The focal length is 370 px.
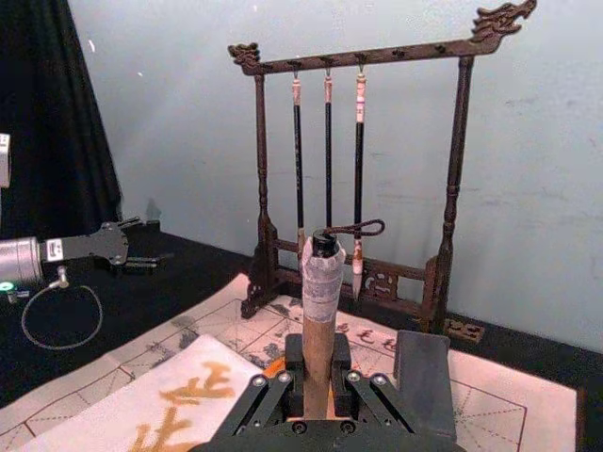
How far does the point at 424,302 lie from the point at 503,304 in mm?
152

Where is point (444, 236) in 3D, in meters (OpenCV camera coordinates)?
(0.155, 0.011, 0.397)

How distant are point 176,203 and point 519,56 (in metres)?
0.73

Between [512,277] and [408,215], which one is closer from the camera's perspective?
[512,277]

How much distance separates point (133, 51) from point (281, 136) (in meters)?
0.44

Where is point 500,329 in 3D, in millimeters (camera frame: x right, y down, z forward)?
(268, 137, 490)

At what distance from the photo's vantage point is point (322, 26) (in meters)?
0.53

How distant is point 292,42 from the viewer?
1.871ft

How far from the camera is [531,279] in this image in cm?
46.4

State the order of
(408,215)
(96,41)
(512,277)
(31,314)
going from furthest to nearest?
(96,41)
(31,314)
(408,215)
(512,277)

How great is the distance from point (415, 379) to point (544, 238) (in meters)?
0.26

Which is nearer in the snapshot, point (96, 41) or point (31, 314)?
point (31, 314)

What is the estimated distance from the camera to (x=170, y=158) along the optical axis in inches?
33.13

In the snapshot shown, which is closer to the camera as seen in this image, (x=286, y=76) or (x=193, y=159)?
(x=286, y=76)

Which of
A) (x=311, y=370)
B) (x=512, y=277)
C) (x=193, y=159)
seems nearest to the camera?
(x=311, y=370)

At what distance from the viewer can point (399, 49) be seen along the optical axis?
1.198 ft

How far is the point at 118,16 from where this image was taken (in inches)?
31.55

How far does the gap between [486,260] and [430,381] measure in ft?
0.78

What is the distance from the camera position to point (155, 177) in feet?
2.94

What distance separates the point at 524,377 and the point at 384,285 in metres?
0.18

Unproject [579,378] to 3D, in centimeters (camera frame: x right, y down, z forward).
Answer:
(30.4, 16.4, 39.8)

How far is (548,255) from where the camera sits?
446 millimetres

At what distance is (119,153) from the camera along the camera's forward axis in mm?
962
